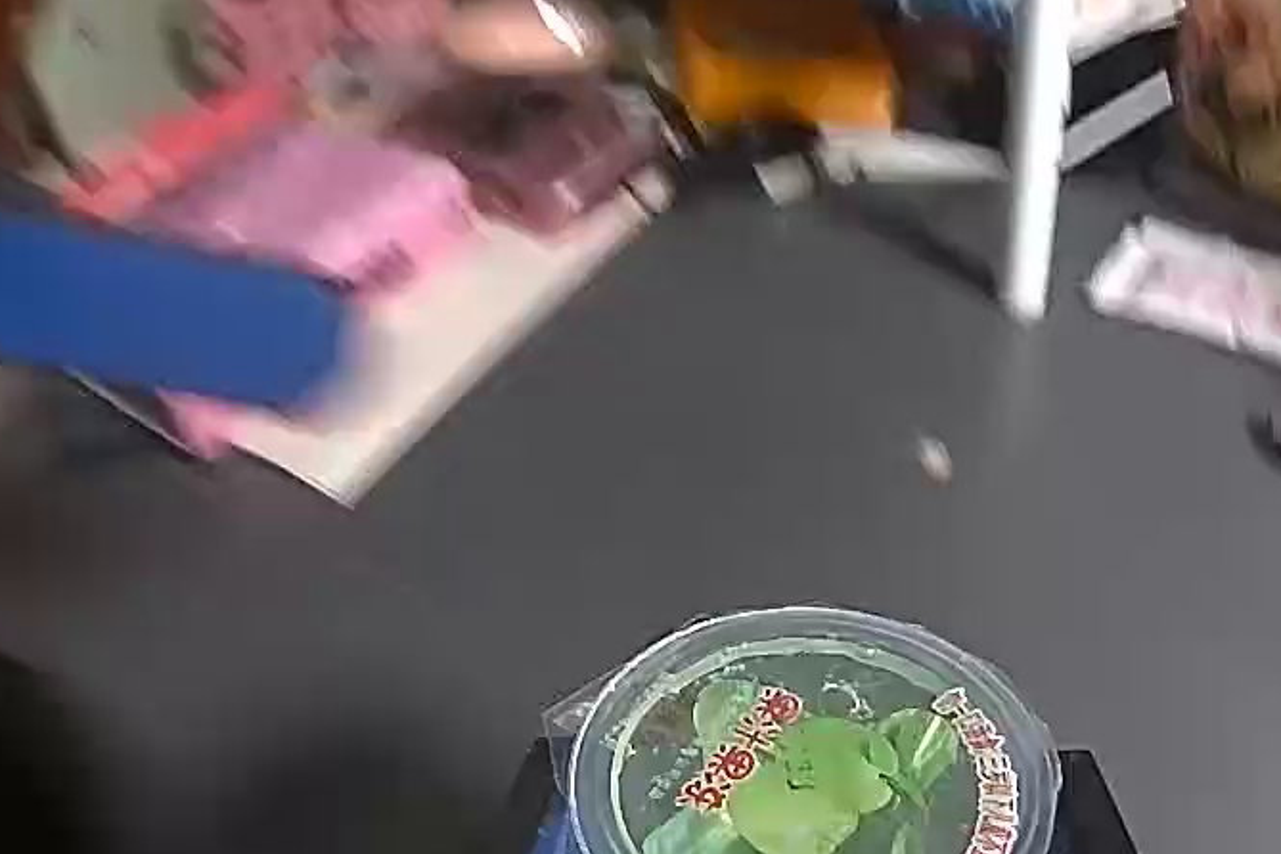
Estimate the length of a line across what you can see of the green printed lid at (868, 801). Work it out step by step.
True size ≈ 4.6 cm
Opposite edges: (570, 769), (1051, 822)
Size in pixels = √((1051 − 570)² + (822 − 769)²) = 484 px
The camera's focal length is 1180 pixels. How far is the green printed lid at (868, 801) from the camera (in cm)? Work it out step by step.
Depth = focal length × true size ÷ size in pixels = 1180 × 4.6 ÷ 484 = 11.2 cm
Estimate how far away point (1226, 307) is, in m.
0.311
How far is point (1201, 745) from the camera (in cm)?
21.5
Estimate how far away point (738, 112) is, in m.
0.380
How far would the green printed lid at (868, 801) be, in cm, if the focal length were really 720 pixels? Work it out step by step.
Depth = focal length × true size ÷ size in pixels = 720 × 4.6 ÷ 484 = 6.8 cm
